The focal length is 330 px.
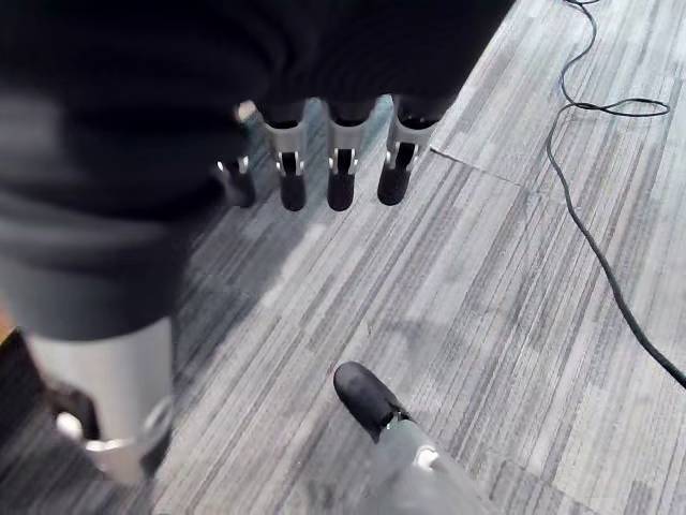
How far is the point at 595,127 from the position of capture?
69.1cm

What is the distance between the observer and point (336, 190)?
18.6 cm

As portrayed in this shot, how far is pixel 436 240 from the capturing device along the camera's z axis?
628 mm

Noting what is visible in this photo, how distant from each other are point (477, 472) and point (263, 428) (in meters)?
0.329

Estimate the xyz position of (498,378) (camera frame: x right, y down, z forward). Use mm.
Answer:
(260, 162, 537)

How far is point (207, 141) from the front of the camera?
58 mm

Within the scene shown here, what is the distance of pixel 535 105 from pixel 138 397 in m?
0.892

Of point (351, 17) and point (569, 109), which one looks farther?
point (569, 109)

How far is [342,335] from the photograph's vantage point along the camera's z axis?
1.900 ft

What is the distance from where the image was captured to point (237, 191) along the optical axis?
0.547 feet

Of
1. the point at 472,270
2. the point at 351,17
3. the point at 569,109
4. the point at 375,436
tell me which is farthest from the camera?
the point at 569,109

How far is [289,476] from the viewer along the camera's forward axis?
51.0 cm

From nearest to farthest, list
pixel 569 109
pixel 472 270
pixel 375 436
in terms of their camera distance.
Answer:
1. pixel 375 436
2. pixel 472 270
3. pixel 569 109

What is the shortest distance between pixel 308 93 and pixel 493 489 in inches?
23.00

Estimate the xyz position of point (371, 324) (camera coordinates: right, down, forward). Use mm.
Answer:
(62, 83, 582)

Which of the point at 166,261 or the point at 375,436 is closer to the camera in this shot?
the point at 166,261

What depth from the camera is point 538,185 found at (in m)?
0.652

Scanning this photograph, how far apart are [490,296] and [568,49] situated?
2.132 ft

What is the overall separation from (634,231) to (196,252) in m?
0.811

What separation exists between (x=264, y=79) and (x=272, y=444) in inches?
22.03

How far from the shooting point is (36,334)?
0.064 meters

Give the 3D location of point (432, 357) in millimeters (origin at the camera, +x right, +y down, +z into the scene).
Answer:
(160, 134, 555)
